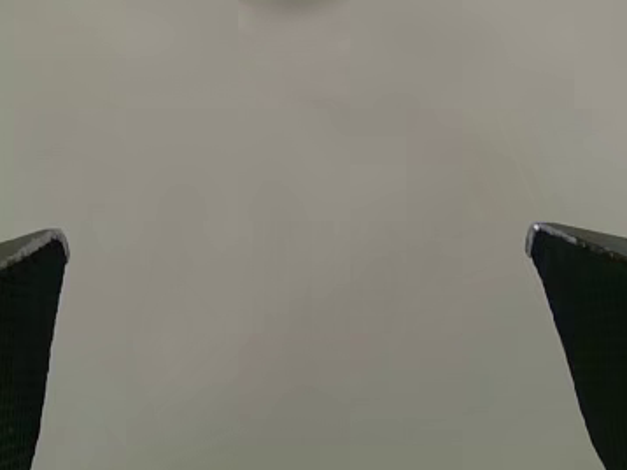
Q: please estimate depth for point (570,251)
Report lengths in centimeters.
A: 9.5 centimeters.
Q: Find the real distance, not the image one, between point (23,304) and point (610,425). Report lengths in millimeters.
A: 72 millimeters.
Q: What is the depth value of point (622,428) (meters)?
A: 0.085 meters.
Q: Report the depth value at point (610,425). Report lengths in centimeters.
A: 8.8 centimeters.
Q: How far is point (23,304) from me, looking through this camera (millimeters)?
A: 80 millimeters.
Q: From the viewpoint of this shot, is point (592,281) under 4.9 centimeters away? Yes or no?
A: No.
